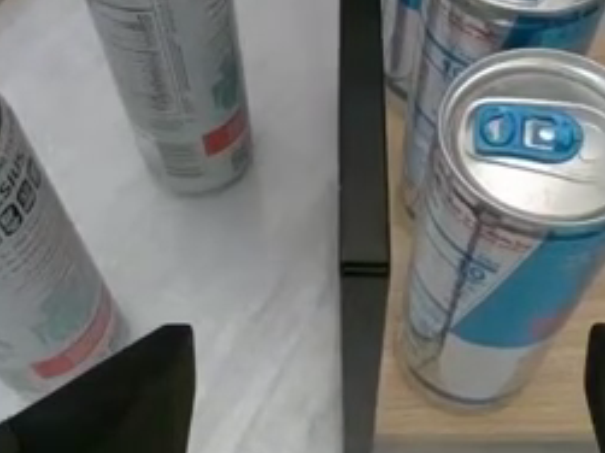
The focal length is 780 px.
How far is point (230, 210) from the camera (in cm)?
38.1
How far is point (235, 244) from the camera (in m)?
0.371
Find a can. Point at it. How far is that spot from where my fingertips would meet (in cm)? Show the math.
Where the fingertips would meet: at (385, 355), depth ≈ 11.0 cm
Can: at (543, 162), depth ≈ 17.8 cm
Forward = object depth - fingertip depth = 17.8 - 11.0 = 6.8 cm
Right of the fingertips ≈ 4.3 cm
Down from the fingertips ≈ -3.2 cm
Distance = sqrt(forward^2 + right^2 + down^2) = sqrt(6.8^2 + 4.3^2 + (-3.2)^2) = 8.7 cm
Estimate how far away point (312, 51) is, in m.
0.431
